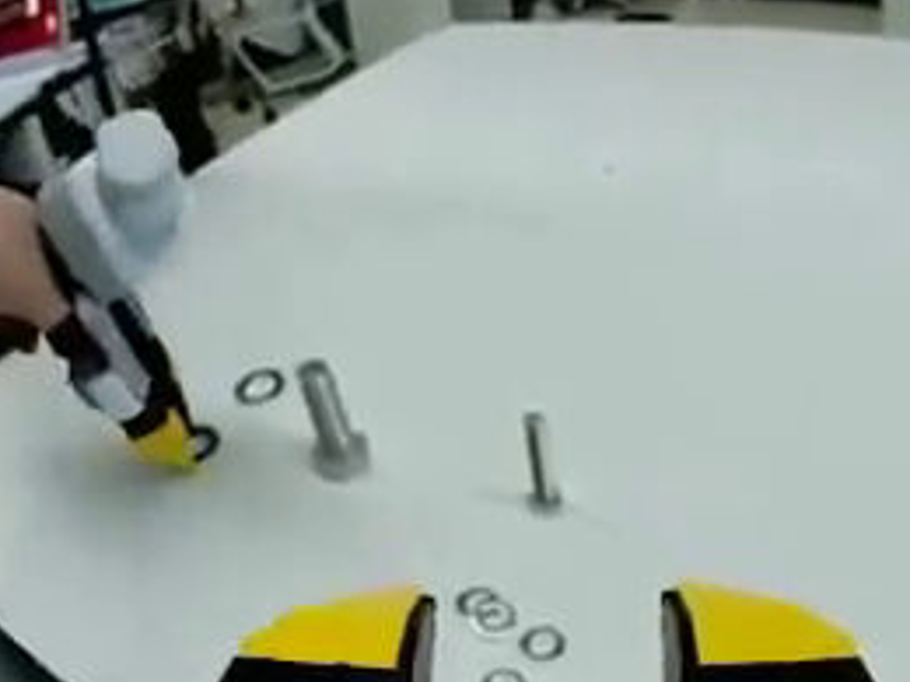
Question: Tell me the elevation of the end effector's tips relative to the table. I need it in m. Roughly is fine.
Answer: I'd estimate 0.17 m.

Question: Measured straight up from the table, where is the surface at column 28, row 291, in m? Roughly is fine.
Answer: Its height is 0.15 m.

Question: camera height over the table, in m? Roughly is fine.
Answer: It's 0.28 m up.

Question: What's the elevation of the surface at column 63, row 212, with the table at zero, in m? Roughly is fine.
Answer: Its height is 0.18 m.

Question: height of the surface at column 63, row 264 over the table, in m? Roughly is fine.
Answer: It's 0.15 m up.

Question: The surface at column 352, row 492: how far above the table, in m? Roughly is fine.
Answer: It's 0.00 m up.

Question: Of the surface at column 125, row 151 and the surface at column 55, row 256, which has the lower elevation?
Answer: The surface at column 55, row 256 is lower.

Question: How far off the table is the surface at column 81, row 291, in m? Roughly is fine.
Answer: Its height is 0.14 m.

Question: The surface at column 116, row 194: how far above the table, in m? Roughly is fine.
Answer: Its height is 0.18 m.

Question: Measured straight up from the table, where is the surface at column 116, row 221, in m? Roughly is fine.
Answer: It's 0.17 m up.

